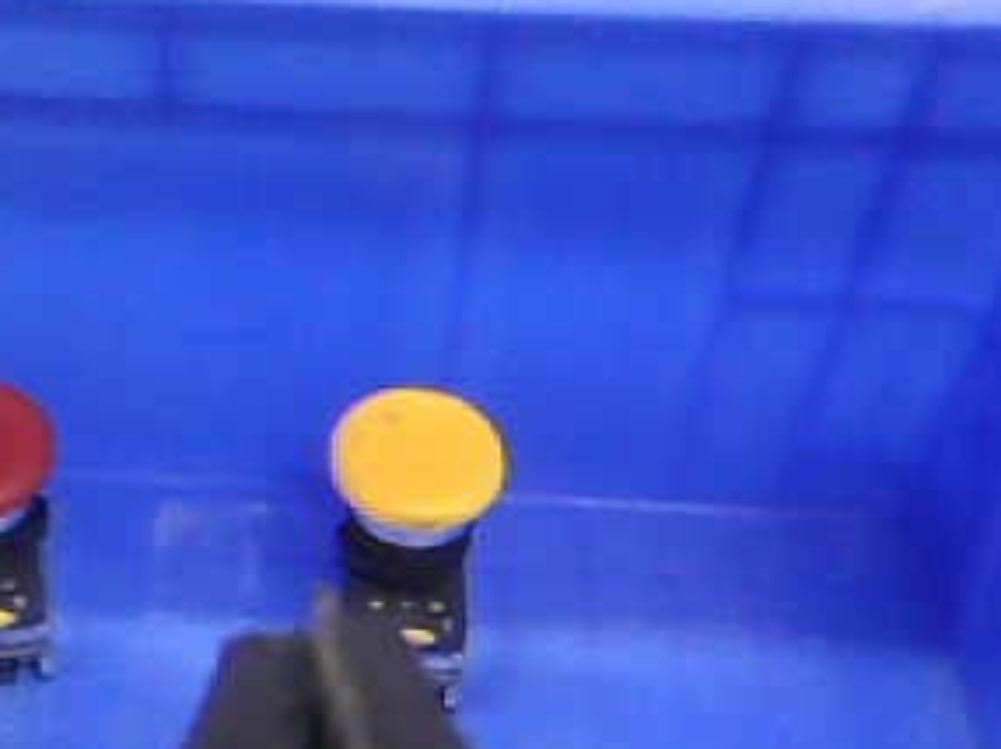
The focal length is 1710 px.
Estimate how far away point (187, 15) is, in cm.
35.0
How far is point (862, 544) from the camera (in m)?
0.438
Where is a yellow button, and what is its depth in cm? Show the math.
Position in the image: (414, 446)
Endpoints: (334, 460), (505, 460)
Span in the image = 505 − 334 = 171 px
True span ≈ 3.6 cm
Depth = focal length × true span / span in the image = 1710 × 3.6 / 171 = 36.0 cm
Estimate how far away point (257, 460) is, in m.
0.440
